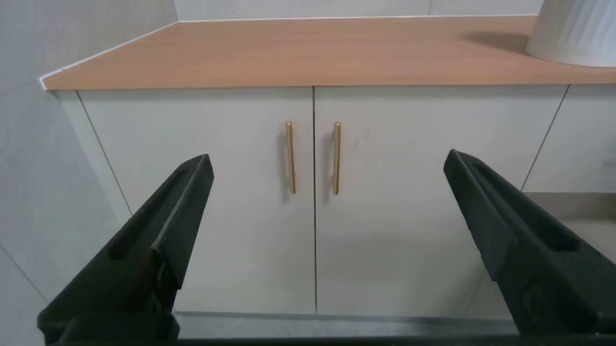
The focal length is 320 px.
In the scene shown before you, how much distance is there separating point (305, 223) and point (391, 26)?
543mm

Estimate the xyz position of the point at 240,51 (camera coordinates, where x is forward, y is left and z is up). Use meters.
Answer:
(0.604, 0.133, 0.240)

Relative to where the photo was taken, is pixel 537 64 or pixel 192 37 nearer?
pixel 537 64

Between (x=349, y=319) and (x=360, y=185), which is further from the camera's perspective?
(x=349, y=319)

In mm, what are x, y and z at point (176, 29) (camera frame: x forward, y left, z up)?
(823, 351, 388)

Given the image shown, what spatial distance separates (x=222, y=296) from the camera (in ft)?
2.67

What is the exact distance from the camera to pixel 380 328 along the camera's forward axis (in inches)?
35.47

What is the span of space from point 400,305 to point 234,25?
34.35 inches

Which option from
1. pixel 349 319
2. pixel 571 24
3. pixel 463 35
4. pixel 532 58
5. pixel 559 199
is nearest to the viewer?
pixel 571 24

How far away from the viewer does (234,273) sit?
29.67 inches

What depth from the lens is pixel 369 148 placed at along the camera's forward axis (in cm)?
54.1

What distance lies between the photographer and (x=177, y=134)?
0.54 meters

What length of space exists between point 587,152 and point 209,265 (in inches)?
30.88

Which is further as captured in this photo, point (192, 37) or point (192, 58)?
point (192, 37)

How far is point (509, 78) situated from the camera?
45.6 centimetres

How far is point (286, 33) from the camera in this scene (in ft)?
2.47

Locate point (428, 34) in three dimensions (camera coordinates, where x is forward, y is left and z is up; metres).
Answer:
(0.707, -0.270, 0.321)

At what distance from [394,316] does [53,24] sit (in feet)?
3.28

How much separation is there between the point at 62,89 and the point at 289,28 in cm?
51.8

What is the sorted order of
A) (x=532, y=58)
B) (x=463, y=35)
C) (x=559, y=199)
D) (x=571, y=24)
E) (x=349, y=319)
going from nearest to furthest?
(x=571, y=24), (x=532, y=58), (x=559, y=199), (x=463, y=35), (x=349, y=319)

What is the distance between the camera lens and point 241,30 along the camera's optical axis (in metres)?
0.79

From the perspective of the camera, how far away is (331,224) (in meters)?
0.65

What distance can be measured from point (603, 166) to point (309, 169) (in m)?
0.52
